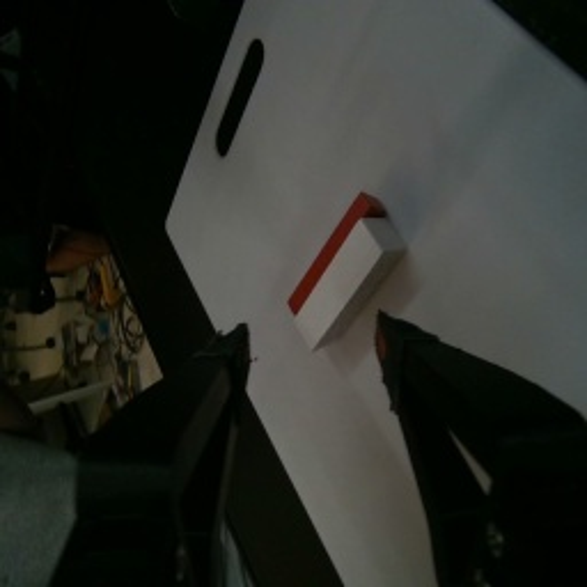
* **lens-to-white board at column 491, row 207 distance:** 19 centimeters
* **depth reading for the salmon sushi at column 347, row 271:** 22 centimeters
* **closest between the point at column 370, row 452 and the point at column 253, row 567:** the point at column 370, row 452
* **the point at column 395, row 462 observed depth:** 24 centimeters
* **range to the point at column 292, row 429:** 29 centimeters
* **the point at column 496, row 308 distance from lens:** 19 centimeters
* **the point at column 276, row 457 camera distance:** 31 centimeters
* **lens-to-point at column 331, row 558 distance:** 27 centimeters
